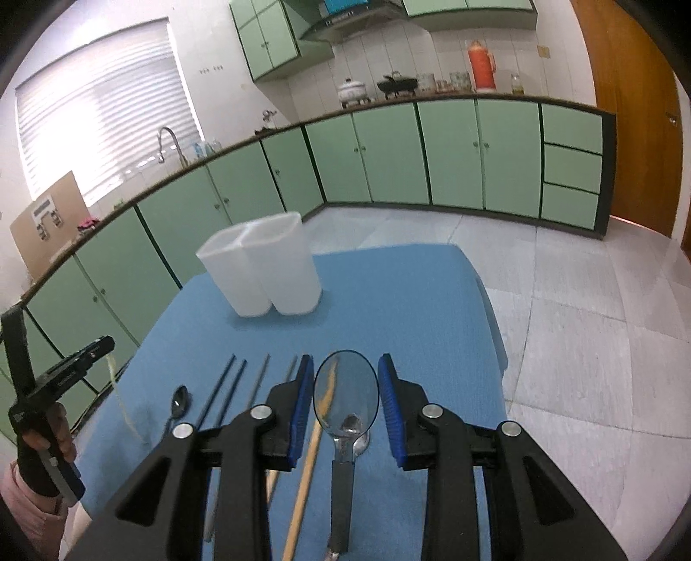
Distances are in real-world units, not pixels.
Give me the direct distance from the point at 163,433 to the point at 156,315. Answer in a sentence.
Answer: The point at 163,433 and the point at 156,315 are 136.9 cm apart.
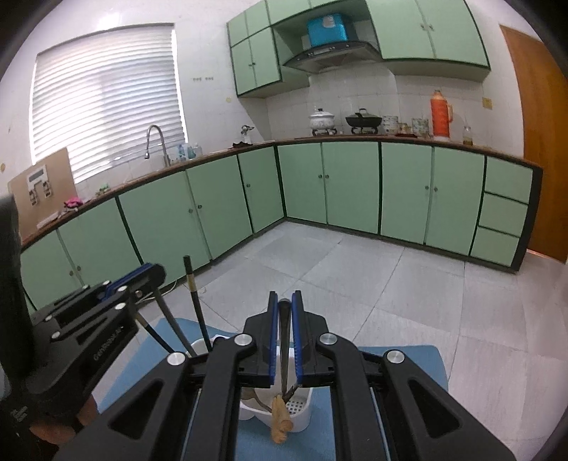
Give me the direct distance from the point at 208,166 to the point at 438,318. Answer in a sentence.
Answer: The point at 208,166 and the point at 438,318 are 171.7 cm apart.
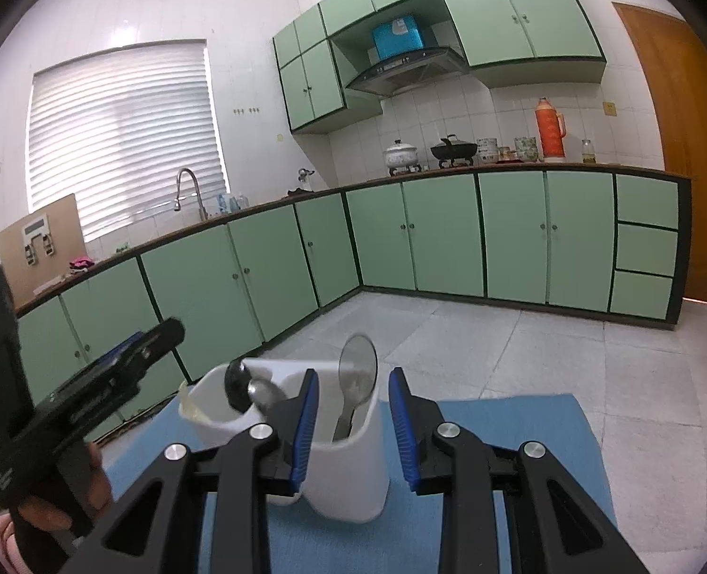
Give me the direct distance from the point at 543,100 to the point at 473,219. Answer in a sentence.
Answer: The point at 543,100 and the point at 473,219 are 81.2 cm apart.
